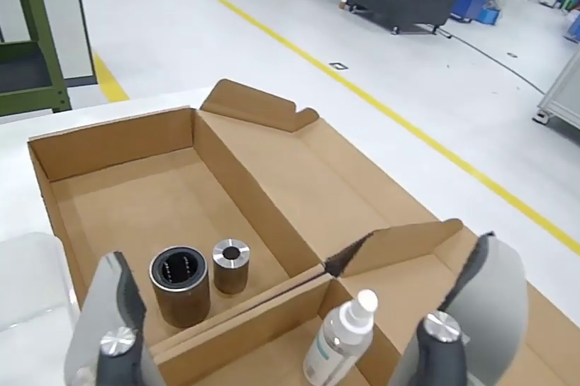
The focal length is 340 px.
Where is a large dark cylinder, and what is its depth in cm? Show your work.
Location: (180, 287)
Edge pixels: (155, 295), (208, 278)
Apparent size = sqrt((208 - 155)^2 + (295 - 278)^2) = 56 px
Actual size: about 4.9 cm
Distance from the camera = focal length * actual size / apparent size = 340 * 4.9 / 56 = 29.8 cm
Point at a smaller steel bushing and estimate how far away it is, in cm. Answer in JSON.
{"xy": [230, 266], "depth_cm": 34.8}
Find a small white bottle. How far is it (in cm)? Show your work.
Location: (339, 341)
Edge pixels: (320, 327), (366, 350)
Apparent size = sqrt((366 - 320)^2 + (350 - 327)^2) = 51 px
Actual size: about 4.0 cm
Distance from the camera = focal length * actual size / apparent size = 340 * 4.0 / 51 = 26.7 cm
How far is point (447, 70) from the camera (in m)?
3.015
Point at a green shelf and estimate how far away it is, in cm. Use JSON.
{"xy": [42, 30], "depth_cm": 78.2}
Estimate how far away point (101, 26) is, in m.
2.240
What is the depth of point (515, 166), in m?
2.012
